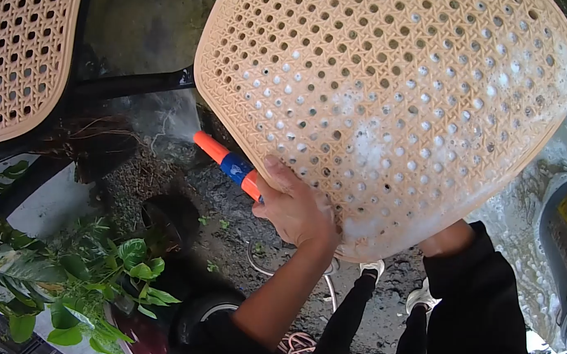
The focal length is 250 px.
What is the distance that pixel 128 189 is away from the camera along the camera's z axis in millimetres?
1716

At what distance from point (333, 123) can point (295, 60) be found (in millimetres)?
80

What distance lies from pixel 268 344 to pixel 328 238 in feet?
0.396

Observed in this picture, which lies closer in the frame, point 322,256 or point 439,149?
point 439,149

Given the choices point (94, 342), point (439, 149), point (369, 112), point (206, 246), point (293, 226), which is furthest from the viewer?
point (206, 246)

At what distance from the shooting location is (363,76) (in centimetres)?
22.4

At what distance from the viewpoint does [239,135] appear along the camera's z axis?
0.302 meters

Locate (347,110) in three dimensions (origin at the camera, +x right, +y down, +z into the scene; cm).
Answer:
(6.3, -6.7, 24.1)

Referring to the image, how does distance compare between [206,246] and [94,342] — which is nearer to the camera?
[94,342]

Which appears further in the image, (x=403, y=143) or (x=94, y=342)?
(x=94, y=342)

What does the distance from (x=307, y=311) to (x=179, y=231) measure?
0.798 metres

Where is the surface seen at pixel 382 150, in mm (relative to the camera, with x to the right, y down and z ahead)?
(94, -27, 230)

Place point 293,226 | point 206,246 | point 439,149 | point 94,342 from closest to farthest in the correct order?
point 439,149 → point 293,226 → point 94,342 → point 206,246

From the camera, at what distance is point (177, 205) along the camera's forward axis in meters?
1.131

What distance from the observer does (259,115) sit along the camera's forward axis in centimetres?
28.7

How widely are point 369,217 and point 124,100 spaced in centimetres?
115.8

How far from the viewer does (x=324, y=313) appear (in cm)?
115.3

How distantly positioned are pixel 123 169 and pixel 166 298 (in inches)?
42.14

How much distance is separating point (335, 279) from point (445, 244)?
852 mm

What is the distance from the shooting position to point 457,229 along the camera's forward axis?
0.810 feet

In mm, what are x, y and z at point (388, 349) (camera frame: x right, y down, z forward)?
(558, 875, 1007)

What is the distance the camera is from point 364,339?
108.2cm

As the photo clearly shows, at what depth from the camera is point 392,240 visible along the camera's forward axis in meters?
0.251
